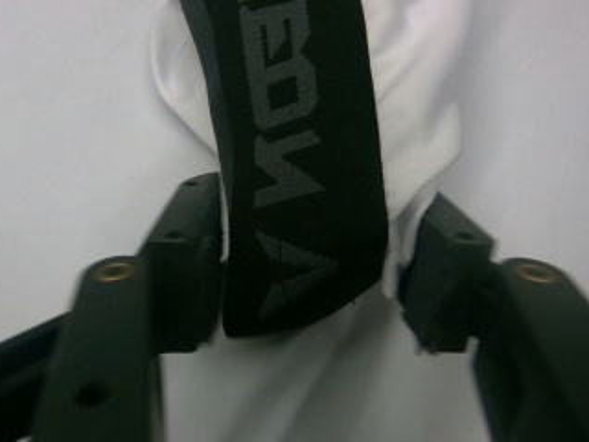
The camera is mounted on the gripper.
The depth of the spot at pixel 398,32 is 11.0 centimetres.
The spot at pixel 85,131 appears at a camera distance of 14.7 centimetres.
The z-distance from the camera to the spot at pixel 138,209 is 14.2 centimetres.
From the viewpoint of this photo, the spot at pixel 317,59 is 8.3 centimetres away.
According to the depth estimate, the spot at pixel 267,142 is 8.6 centimetres from the camera.
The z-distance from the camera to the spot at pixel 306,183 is 8.7 centimetres.
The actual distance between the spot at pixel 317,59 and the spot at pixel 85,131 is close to 10.5 centimetres.
